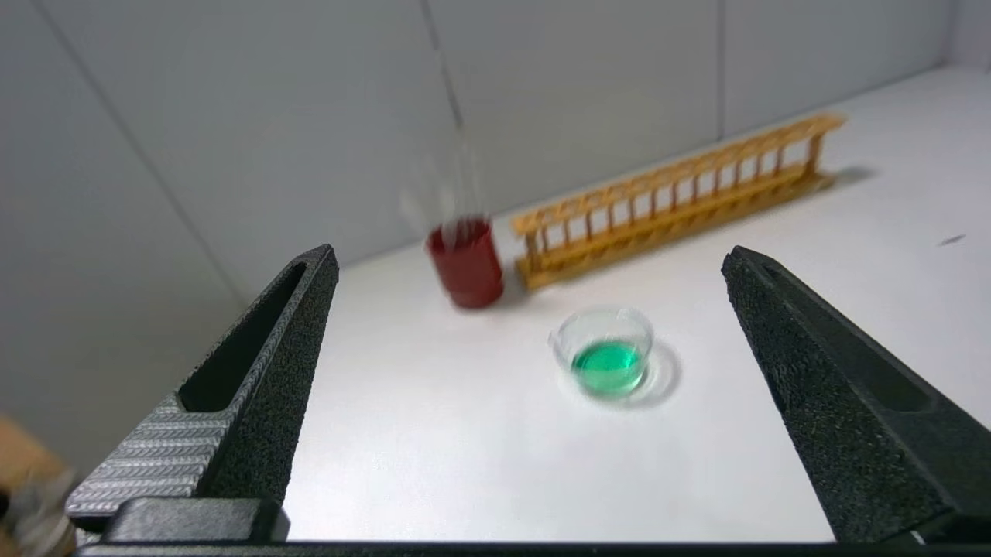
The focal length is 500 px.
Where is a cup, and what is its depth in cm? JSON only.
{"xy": [464, 261], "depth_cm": 55.6}
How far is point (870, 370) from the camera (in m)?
0.081
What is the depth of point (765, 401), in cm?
39.5
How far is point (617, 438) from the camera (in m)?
0.405
